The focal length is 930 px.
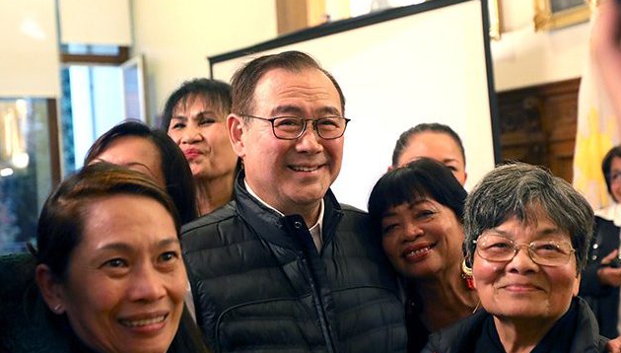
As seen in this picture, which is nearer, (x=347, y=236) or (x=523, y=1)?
(x=347, y=236)

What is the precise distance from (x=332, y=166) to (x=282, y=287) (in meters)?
0.35

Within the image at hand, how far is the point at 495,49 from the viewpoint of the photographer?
5342 mm

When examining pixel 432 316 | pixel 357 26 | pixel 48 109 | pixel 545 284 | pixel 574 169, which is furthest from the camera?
pixel 48 109

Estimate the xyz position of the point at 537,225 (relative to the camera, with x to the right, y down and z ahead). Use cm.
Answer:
(49, 10, 199)

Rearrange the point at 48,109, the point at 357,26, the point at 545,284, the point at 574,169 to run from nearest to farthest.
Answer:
1. the point at 545,284
2. the point at 574,169
3. the point at 357,26
4. the point at 48,109

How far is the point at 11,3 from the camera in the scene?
29.6 ft

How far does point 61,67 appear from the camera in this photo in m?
9.46

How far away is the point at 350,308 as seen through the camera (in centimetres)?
214

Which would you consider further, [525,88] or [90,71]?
[90,71]

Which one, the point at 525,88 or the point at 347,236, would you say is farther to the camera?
the point at 525,88

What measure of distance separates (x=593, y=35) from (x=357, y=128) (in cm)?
506

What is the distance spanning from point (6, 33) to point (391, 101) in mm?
5029

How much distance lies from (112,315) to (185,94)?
1.85 m

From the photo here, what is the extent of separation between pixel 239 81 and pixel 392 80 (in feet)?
9.66

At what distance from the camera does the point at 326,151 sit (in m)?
2.28

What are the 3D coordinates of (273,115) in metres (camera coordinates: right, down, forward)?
(-0.09, -0.15, 2.28)

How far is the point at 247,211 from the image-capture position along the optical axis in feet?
7.29

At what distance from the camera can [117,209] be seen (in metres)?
1.63

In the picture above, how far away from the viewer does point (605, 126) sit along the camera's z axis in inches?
173

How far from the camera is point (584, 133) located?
451cm

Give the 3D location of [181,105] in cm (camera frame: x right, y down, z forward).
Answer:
(-46, -25, 337)

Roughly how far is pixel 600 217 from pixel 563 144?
1.33m
